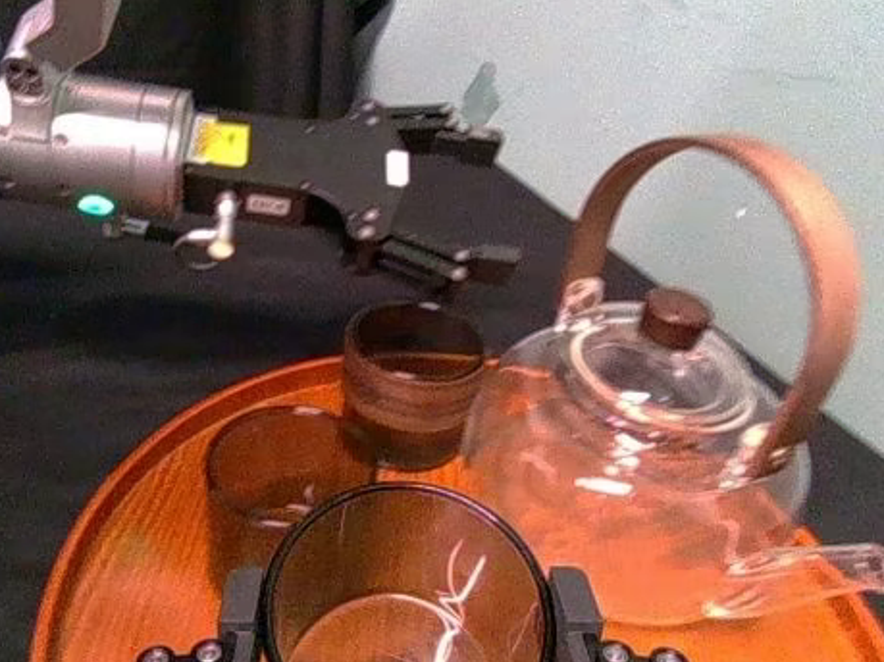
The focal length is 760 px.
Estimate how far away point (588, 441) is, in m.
0.30
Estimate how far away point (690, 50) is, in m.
0.53
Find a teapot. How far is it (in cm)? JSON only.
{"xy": [626, 439], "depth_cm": 29.3}
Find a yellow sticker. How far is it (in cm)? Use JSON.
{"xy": [224, 143], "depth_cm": 34.4}
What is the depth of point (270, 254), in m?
0.56
